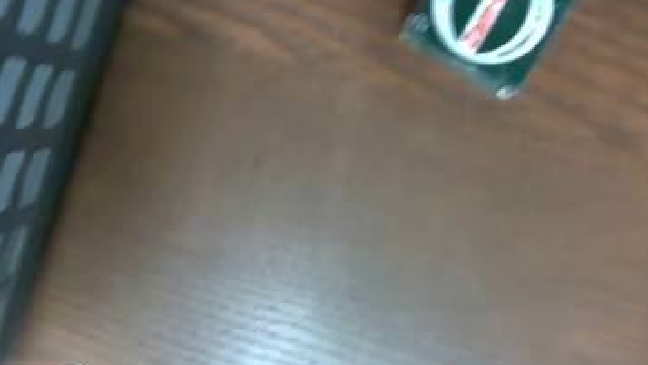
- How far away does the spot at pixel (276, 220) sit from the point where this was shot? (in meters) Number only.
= 0.311
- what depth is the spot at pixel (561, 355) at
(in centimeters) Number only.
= 30.0
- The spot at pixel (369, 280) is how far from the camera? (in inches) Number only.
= 12.1
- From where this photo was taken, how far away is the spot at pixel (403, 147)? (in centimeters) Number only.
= 30.3
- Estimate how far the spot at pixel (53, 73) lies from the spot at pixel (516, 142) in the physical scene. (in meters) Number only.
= 0.215
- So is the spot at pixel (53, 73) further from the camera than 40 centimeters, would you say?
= no
